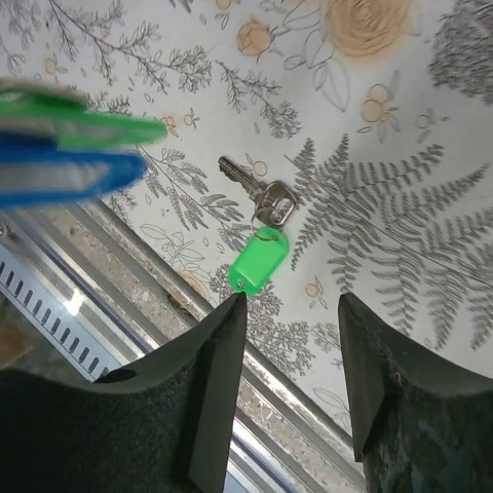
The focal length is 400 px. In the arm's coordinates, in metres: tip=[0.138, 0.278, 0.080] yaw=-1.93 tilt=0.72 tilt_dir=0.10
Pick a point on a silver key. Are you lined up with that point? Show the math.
Silver key: pixel (274, 199)
Going straight down, the gripper lands at: (345, 255)
Offset right in the picture ≈ -0.039 m
Offset up in the picture ≈ 0.028 m
Picture right, in the arm's axes = (cos(yaw), sin(yaw)) = (cos(-1.93), sin(-1.93)) = (-0.352, -0.936)
Picture up, in the arm's axes = (-sin(yaw), cos(yaw)) = (0.936, -0.352)
Move = offset right × picture right + offset up × picture up = -0.039 × (-0.352, -0.936) + 0.028 × (0.936, -0.352) = (0.040, 0.027) m
New position = tip + move = (0.138, 0.278) + (0.040, 0.027) = (0.178, 0.305) m
Distance to move = √(0.040² + 0.027²) = 0.048 m
Lined up (within 0.02 m)? 0.048 ≥ 0.02, so no
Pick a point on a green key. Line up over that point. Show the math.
Green key: pixel (265, 251)
Going straight down, the gripper lands at: (345, 255)
Offset right in the picture ≈ -0.045 m
Offset up in the picture ≈ -0.001 m
Picture right, in the arm's axes = (cos(yaw), sin(yaw)) = (cos(-1.93), sin(-1.93)) = (-0.352, -0.936)
Picture up, in the arm's axes = (-sin(yaw), cos(yaw)) = (0.936, -0.352)
Move = offset right × picture right + offset up × picture up = -0.045 × (-0.352, -0.936) + (-0.001) × (0.936, -0.352) = (0.015, 0.042) m
New position = tip + move = (0.138, 0.278) + (0.015, 0.042) = (0.153, 0.320) m
Distance to move = √(0.015² + 0.042²) = 0.045 m
Lined up already (within 0.02 m)? 0.045 ≥ 0.02, so no
